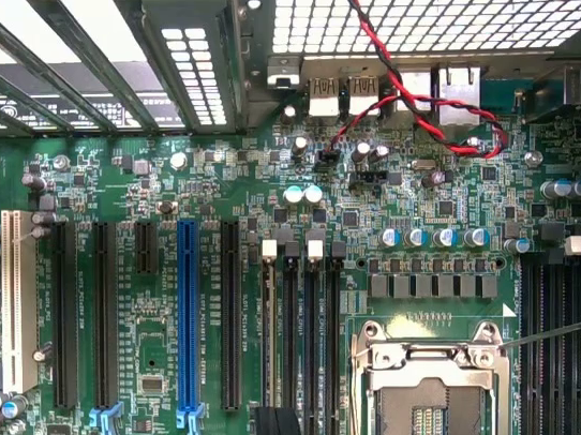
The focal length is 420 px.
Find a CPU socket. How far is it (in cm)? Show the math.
Pixel: (433, 413)
Opposite edges: (352, 407), (509, 408)
Apparent size = √((509 - 352)² + (408 - 407)²) = 157 px
Actual size ≈ 7.6 cm
Distance from the camera = focal length · actual size / apparent size = 420 · 7.6 / 157 = 20.3 cm
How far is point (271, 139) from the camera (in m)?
0.207
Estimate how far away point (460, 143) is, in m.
0.200
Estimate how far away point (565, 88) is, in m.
0.177
